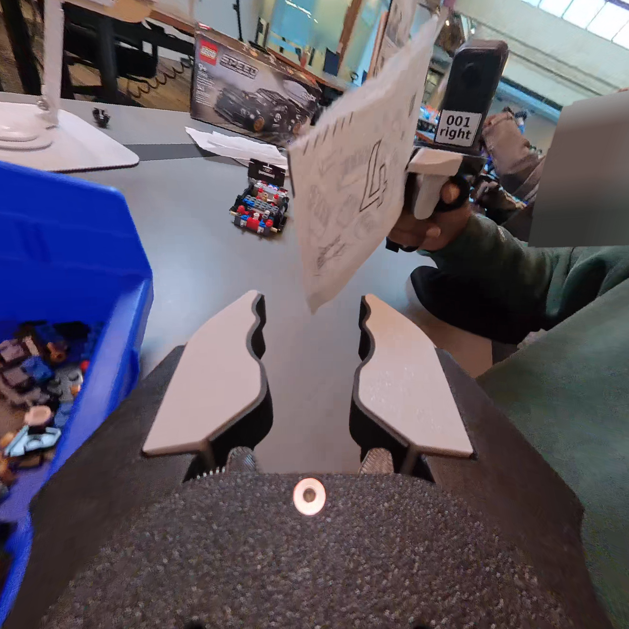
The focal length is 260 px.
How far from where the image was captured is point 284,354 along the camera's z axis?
0.240 meters

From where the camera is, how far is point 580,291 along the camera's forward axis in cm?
33.5

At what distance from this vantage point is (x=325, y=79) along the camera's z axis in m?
2.672

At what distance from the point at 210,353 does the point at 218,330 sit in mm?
13

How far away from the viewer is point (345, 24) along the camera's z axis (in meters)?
4.089

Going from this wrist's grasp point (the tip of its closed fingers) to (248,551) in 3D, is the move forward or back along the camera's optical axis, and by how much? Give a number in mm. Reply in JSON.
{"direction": "back", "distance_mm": 101}

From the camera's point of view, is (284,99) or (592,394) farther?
(284,99)

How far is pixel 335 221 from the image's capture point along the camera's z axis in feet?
0.445

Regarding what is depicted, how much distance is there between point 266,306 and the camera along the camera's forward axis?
0.274 meters

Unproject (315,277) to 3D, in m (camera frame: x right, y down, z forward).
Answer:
(0.000, -0.019, 0.140)

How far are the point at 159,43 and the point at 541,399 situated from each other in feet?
7.300

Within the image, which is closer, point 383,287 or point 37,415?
point 37,415

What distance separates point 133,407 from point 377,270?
38.8 centimetres

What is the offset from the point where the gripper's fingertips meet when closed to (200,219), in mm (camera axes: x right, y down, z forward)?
(-143, -111, 190)

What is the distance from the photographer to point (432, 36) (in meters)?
0.133

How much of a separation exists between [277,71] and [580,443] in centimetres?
74.6

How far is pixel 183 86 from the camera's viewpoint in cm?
310.9

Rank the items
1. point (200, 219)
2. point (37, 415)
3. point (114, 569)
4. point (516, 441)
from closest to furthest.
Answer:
point (114, 569) → point (516, 441) → point (37, 415) → point (200, 219)

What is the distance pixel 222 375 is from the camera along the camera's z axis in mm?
79

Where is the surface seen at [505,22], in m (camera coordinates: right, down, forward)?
(3.439, -5.240, 4.740)

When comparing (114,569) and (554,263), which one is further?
(554,263)

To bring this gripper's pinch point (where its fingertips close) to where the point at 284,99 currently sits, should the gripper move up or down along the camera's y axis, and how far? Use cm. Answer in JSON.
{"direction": "up", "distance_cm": 47.5}

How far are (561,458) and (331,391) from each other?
165 mm

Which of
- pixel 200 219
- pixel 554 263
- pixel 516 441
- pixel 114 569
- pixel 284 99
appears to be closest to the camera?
pixel 114 569

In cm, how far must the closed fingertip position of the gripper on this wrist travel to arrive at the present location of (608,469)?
20.6

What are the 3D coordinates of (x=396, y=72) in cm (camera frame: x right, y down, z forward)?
(3.9, -11.4, 12.4)

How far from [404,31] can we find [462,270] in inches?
48.32
